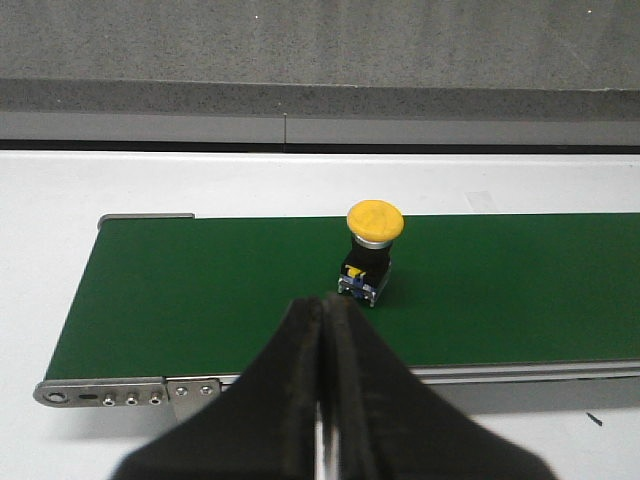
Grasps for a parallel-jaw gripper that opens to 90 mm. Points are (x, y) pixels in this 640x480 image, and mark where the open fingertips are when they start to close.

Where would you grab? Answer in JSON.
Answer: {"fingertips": [[330, 242], [412, 255]]}

